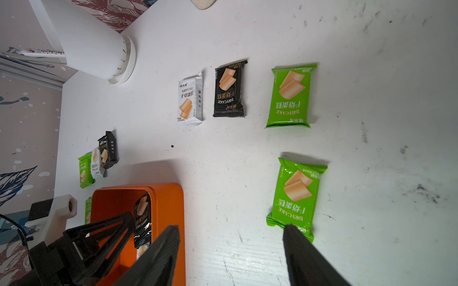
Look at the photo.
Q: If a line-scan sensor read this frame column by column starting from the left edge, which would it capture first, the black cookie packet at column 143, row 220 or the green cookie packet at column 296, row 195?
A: the black cookie packet
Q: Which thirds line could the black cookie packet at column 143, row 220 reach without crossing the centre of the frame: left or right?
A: left
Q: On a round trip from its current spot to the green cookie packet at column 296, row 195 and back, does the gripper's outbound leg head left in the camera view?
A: no
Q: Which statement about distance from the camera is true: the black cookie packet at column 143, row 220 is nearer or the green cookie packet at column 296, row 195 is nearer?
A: the green cookie packet is nearer
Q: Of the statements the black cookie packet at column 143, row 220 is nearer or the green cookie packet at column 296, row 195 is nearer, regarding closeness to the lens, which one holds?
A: the green cookie packet is nearer
